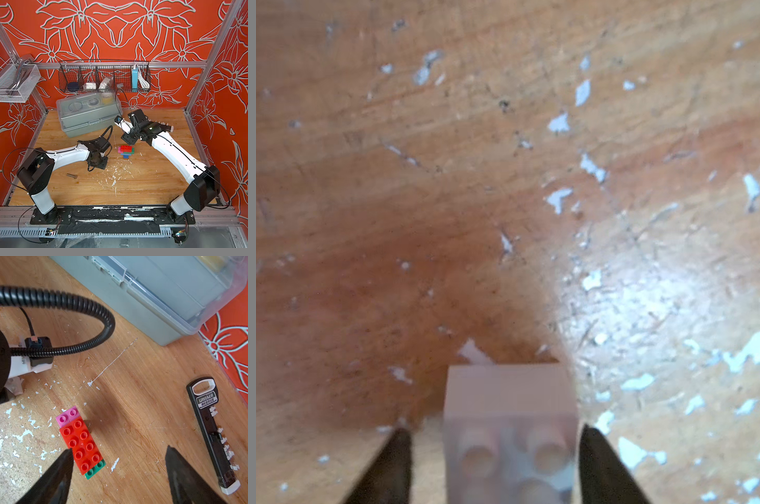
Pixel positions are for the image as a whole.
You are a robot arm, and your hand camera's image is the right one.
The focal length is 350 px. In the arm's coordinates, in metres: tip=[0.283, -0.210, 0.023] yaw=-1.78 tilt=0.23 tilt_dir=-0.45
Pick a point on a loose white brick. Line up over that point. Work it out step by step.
Loose white brick: at (505, 464)
Going straight down, the gripper lands at: (490, 445)
Offset right in the image ≈ 0.003 m
Offset up in the image ≈ 0.005 m (measured in the arm's xy plane; from this camera angle, the point appears below the landing spot)
Image right, in the arm's axes = (cos(yaw), sin(yaw)) = (cos(-1.78), sin(-1.78)) = (-0.208, -0.978)
Image up, in the arm's axes = (-sin(yaw), cos(yaw)) = (0.978, -0.208)
Move = offset right · image right + offset up · image up = 0.003 · (-0.208, -0.978) + 0.005 · (0.978, -0.208) = (0.004, -0.004) m
Target = tip + move = (0.283, -0.210) + (0.004, -0.004) = (0.287, -0.214) m
Distance to move = √(0.004² + (-0.004)²) = 0.006 m
Lined up before the move (within 0.02 m)? 0.006 < 0.02, so yes
